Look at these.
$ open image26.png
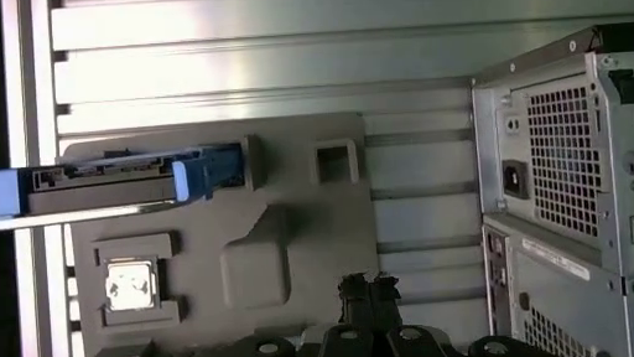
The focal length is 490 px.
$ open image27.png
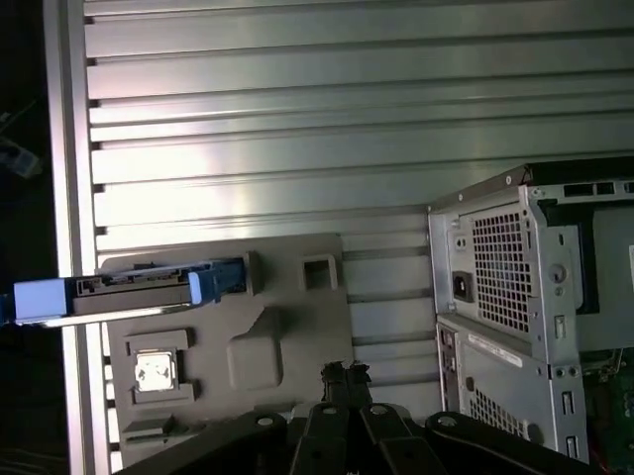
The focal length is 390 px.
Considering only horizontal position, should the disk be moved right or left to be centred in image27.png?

Right.

